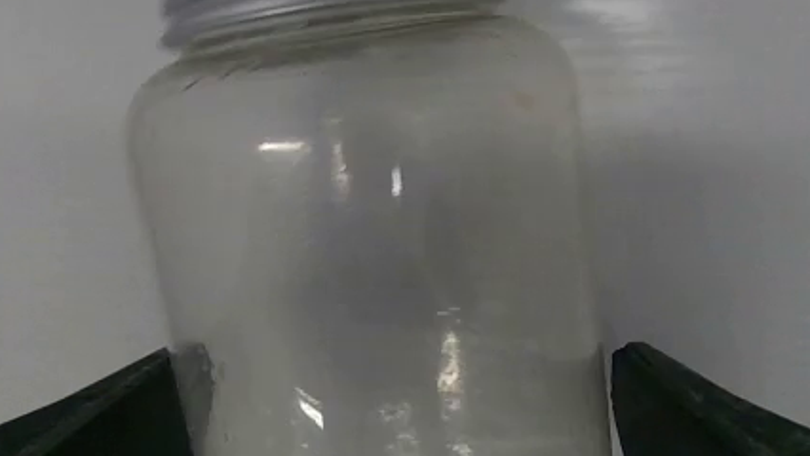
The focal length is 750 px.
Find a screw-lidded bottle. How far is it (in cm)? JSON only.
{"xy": [390, 335], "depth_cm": 12.7}
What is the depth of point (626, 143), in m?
0.141
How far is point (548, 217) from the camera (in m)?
0.136
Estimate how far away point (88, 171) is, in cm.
19.0
